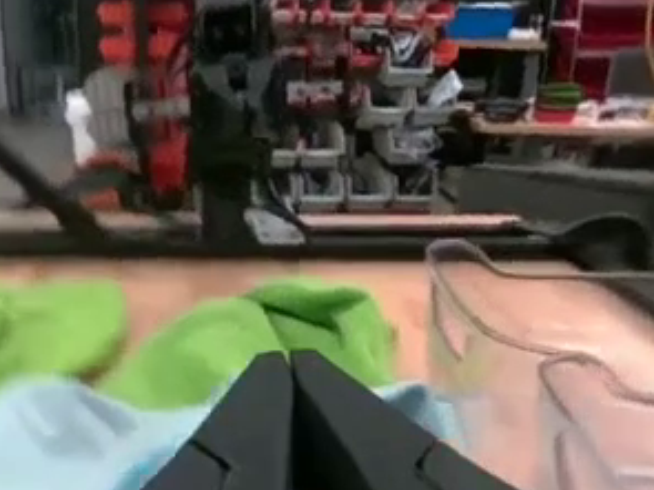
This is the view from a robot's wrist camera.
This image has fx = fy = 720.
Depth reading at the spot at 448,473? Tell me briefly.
Somewhere near 6.9 cm.
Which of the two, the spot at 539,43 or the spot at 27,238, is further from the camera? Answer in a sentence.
That would be the spot at 539,43.
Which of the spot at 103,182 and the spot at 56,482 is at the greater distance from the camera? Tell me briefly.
the spot at 103,182
